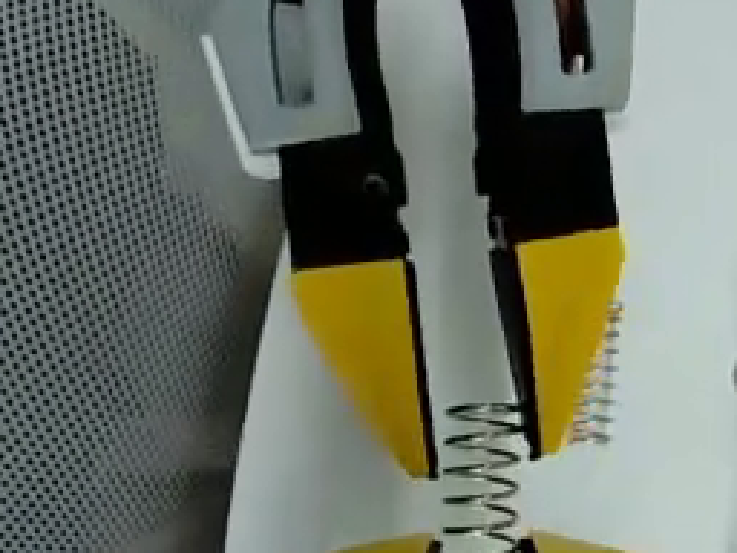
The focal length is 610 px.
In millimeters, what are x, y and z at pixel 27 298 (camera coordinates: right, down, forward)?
(-113, 7, 179)

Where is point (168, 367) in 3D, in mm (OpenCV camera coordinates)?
(-80, 35, 232)

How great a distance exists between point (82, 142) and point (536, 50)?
15.6 centimetres

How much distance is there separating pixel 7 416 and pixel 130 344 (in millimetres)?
58

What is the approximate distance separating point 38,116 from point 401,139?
14.4 centimetres

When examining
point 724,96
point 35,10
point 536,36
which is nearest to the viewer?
point 536,36

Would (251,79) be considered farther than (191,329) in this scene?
No

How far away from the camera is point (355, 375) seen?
0.371 feet

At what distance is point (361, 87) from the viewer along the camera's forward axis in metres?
0.107

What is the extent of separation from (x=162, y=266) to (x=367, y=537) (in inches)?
4.94

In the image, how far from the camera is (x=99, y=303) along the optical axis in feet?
0.668

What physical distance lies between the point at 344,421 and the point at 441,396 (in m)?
0.036

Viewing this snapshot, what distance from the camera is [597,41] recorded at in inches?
4.08

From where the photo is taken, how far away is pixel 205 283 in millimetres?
246

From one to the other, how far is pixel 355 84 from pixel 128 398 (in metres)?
0.161

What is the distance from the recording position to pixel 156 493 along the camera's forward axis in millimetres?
223

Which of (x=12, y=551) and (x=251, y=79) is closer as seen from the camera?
(x=251, y=79)

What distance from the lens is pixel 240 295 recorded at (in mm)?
260

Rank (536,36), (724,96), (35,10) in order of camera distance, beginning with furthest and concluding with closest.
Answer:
(724,96) → (35,10) → (536,36)

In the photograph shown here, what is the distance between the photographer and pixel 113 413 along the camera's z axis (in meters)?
0.208

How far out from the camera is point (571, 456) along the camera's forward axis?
0.658ft

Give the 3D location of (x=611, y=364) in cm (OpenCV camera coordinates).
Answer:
(8.8, 3.2, 20.9)
